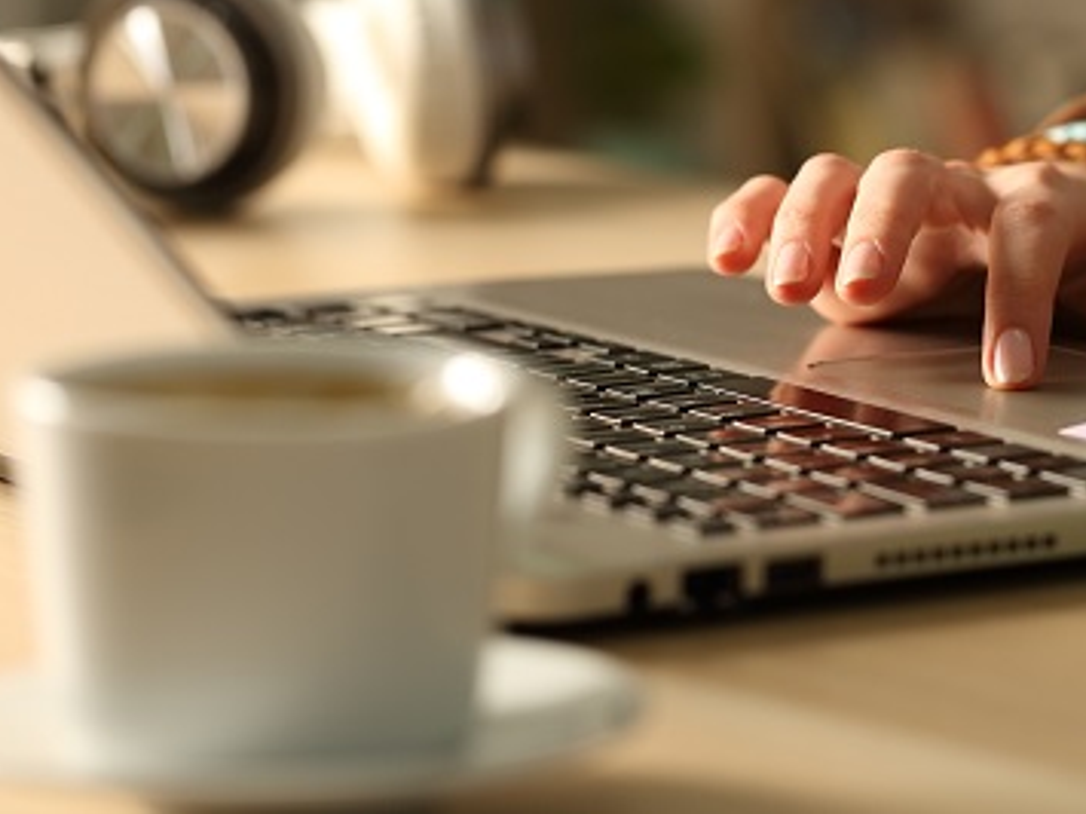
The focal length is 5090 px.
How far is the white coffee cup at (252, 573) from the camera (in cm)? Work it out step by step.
Edge pixels: (14, 402), (555, 402)
Actual size ≈ 9.4 cm
Size in the image = 555 − 14 = 541 px
Depth = focal length × actual size ÷ size in the image = 5090 × 9.4 ÷ 541 = 88.4 cm
